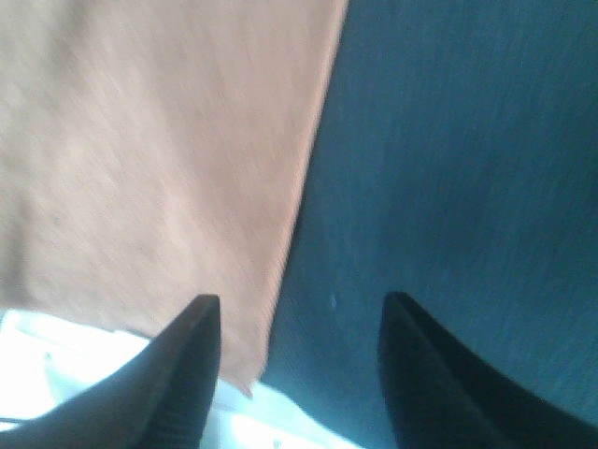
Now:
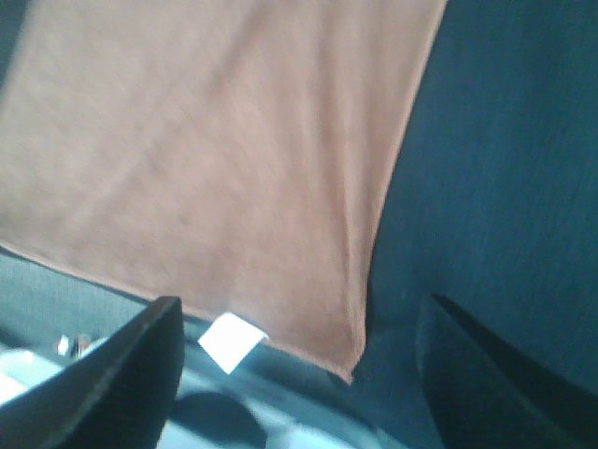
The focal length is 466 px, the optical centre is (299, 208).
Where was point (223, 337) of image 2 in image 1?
hidden
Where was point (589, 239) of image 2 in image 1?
[590, 242]
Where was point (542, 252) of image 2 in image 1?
[525, 262]
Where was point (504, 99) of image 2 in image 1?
[466, 38]
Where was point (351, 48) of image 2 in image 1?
out of view
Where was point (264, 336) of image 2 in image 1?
hidden
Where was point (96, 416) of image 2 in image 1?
on the gripper
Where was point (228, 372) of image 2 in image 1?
hidden
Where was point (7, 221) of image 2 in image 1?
out of view
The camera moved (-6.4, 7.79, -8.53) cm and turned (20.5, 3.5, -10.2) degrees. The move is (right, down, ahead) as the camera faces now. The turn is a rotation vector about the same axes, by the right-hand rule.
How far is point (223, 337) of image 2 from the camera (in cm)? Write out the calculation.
Same point in image 1: hidden, so can't triangulate
Depth by eye ≈ 29.4 cm
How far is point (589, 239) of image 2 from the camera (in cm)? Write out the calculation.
Same point in image 1: (590, 242)
Lens distortion: small
With the camera's turn undone = (590, 242) rotated by (-20.5, -3.5, 10.2) degrees = (556, 472)
Shift in y = 472 - 239 = 233 px
Pixels from centre = 472 - 208 = 264 px
Depth = (focal length × move down - pixels from centre × move ahead) / shift = (466 × 7.79 - 264 × (-8.53)) / 233 = (3630.14 - (-2251.92)) / 233 = 5882.06 / 233 = 25.2 cm
